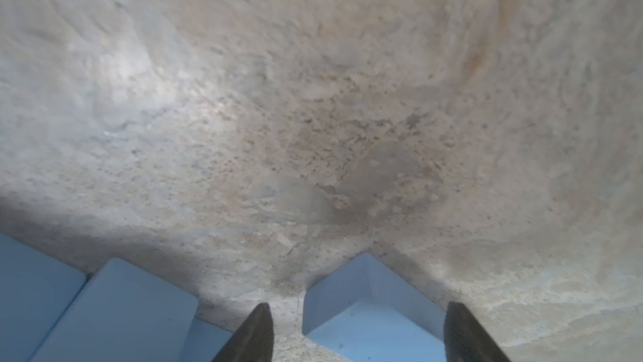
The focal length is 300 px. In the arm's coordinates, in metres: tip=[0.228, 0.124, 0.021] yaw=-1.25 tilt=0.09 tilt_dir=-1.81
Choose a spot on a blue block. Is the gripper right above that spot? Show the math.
Blue block: at (369, 317)
Spot straight below the gripper: (360, 316)
Error right in the image ≈ 0.003 m
Error up in the image ≈ 0.001 m
Image right, in the arm's axes = (cos(yaw), sin(yaw)) = (cos(-1.25), sin(-1.25)) = (0.315, -0.949)
Image up, in the arm's axes = (-sin(yaw), cos(yaw)) = (0.949, 0.315)
Move = error right × image right + error up × image up = 0.003 × (0.315, -0.949) + 0.001 × (0.949, 0.315) = (0.002, -0.003) m
Target = tip + move = (0.228, 0.124) + (0.002, -0.003) = (0.230, 0.121) m
Length of the move = √(0.002² + (-0.003)²) = 0.004 m
Lined up (within 0.02 m)? 0.004 < 0.02, so yes
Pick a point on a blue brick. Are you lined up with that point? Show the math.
Blue brick: at (110, 349)
Spot straight below the gripper: (360, 316)
Error right in the image ≈ -0.067 m
Error up in the image ≈ 0.008 m, ignoring height (the point only appears below the landing spot because of the viewpoint)
Image right, in the arm's axes = (cos(yaw), sin(yaw)) = (cos(-1.25), sin(-1.25)) = (0.315, -0.949)
Image up, in the arm's axes = (-sin(yaw), cos(yaw)) = (0.949, 0.315)
Move = error right × image right + error up × image up = -0.067 × (0.315, -0.949) + 0.008 × (0.949, 0.315) = (-0.014, 0.066) m
Target = tip + move = (0.228, 0.124) + (-0.014, 0.066) = (0.214, 0.190) m
Length of the move = √((-0.014)² + 0.066²) = 0.067 m
Lined up (within 0.02 m)? 0.067 ≥ 0.02, so no
